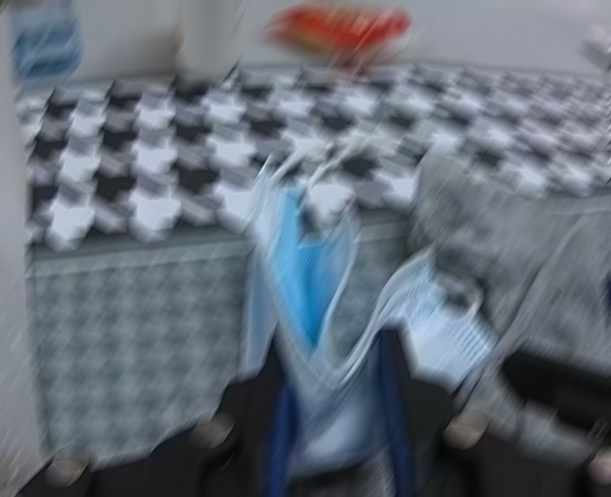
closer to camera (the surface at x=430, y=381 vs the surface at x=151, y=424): The surface at x=430, y=381.
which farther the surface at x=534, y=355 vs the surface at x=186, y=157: The surface at x=186, y=157.
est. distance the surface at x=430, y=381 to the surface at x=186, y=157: 15.3 cm.
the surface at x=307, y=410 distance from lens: 9.9 cm.
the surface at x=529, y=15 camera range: 40.8 cm.
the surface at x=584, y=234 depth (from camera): 16.5 cm.
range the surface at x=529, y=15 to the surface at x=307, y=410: 46.9 cm.
